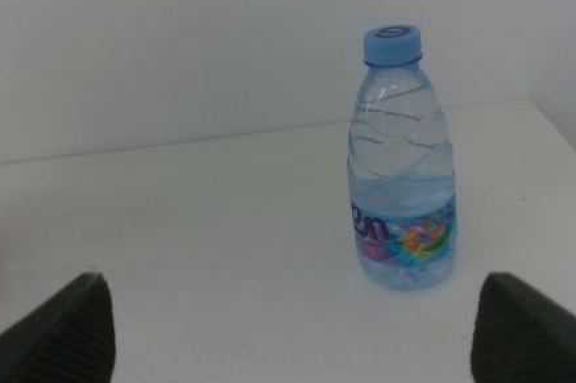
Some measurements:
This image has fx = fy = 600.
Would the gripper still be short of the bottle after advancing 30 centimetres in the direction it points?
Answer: Nope
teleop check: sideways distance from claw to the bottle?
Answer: Right: 7.0 centimetres
